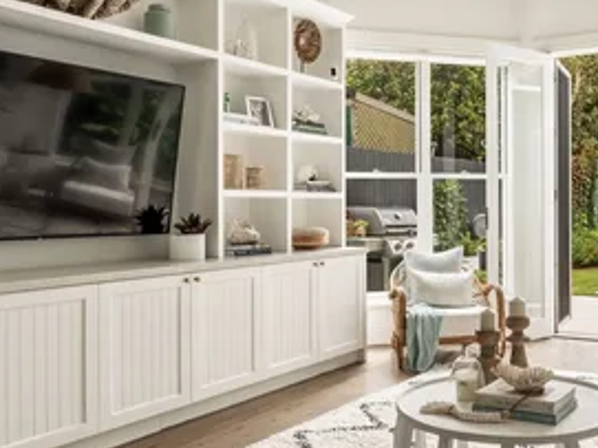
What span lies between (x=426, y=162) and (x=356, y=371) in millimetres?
1873

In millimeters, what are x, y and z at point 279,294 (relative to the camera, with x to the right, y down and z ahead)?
(-97, 414, 4664)

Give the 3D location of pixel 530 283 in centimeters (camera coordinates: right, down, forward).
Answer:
(188, 49, 606)

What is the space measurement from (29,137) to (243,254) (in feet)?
4.63

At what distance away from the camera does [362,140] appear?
6.04 metres

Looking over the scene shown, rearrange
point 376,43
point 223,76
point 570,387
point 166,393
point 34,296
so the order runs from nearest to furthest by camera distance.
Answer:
point 570,387
point 34,296
point 166,393
point 223,76
point 376,43

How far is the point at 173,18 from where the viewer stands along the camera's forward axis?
443cm

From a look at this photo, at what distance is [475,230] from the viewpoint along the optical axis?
6153mm

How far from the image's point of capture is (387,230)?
6.05 meters

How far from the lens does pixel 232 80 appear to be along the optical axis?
16.7 feet

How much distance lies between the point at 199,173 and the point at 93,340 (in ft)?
4.32

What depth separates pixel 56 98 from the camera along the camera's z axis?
12.5 feet

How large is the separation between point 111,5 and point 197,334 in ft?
5.49

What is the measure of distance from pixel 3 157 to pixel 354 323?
252cm

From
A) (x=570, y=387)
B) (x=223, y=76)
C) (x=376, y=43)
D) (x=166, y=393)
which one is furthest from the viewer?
(x=376, y=43)

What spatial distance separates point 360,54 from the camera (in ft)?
19.6

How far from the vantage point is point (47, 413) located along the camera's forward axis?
3.43 meters

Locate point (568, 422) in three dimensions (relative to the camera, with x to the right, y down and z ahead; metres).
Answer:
(0.82, 0.61, 2.28)

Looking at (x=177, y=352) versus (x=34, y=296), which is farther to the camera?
(x=177, y=352)

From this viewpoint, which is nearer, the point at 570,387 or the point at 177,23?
the point at 570,387

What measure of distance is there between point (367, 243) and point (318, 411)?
6.68ft

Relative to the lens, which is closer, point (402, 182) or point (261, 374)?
point (261, 374)

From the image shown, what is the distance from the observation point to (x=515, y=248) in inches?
237
